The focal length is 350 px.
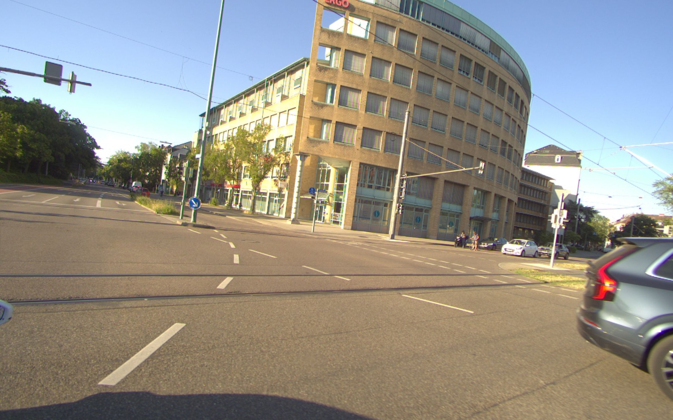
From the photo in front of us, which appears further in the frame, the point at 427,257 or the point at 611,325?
the point at 427,257

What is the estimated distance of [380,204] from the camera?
125 feet

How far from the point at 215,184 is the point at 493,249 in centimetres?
4348

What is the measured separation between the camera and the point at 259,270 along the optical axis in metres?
8.37

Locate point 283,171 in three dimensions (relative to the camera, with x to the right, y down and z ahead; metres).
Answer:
(-7.24, -6.15, 45.92)

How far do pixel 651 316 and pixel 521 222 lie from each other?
84993 mm

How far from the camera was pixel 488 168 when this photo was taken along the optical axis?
1768 inches

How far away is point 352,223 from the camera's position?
35793 mm

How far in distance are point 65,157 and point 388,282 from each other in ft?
282

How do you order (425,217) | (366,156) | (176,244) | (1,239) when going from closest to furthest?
(1,239) < (176,244) < (366,156) < (425,217)

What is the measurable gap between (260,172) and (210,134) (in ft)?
124

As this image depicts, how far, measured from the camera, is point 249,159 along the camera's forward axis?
4267cm

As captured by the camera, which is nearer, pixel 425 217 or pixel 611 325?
pixel 611 325

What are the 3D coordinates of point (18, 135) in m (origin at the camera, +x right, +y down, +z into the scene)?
(-41.51, -10.56, 44.98)

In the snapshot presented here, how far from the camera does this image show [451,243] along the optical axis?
38573 millimetres

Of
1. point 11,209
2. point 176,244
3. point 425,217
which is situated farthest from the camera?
point 425,217

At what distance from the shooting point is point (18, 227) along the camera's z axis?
34.0ft

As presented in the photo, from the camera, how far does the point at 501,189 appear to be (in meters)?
47.7

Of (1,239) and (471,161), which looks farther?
(471,161)

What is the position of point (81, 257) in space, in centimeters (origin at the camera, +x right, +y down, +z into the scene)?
(-525, 76, 708)

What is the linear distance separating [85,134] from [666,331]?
293 ft

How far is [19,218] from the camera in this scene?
41.2 ft

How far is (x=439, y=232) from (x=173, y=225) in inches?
1238
